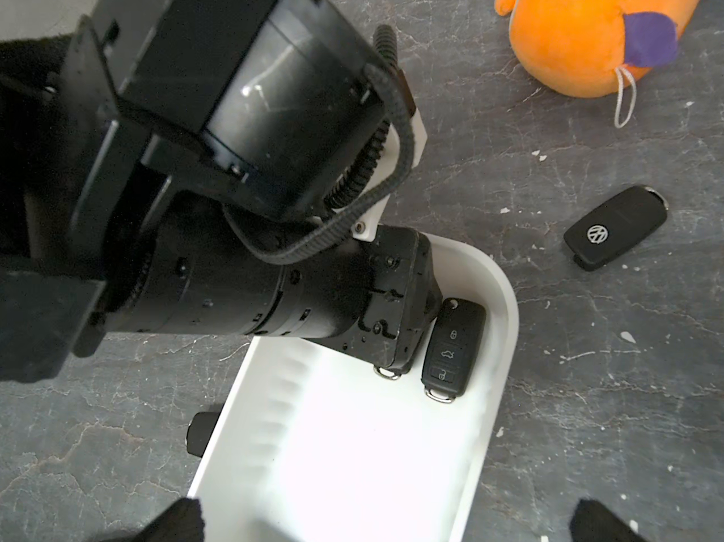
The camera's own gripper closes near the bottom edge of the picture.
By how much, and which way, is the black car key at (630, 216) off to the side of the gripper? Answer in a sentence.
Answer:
The left/right gap between the gripper fingers and the black car key at (630, 216) measures 0.160 meters to the right.
